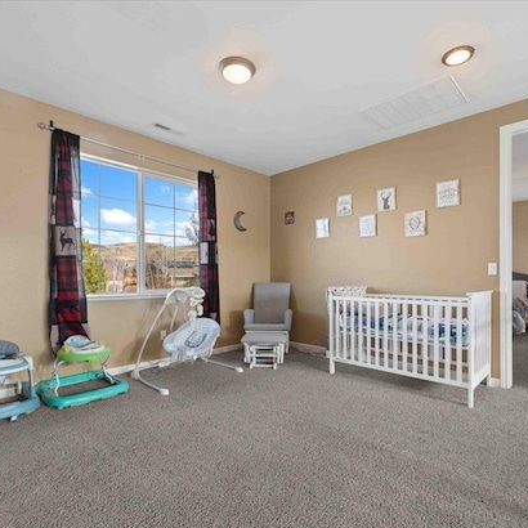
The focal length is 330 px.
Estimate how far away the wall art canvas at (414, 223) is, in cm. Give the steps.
Endpoints: (415, 210), (415, 237)
Physical size ~ 27.7 cm
Size in the image = 237 - 210 = 27 px
Depth = focal length * physical size / size in the image = 330 * 27.7 / 27 = 338.6 cm
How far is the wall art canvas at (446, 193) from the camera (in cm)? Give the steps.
Endpoints: (448, 180), (448, 207)
Physical size ~ 27.1 cm
Size in the image = 207 - 180 = 27 px
Depth = focal length * physical size / size in the image = 330 * 27.1 / 27 = 331.2 cm
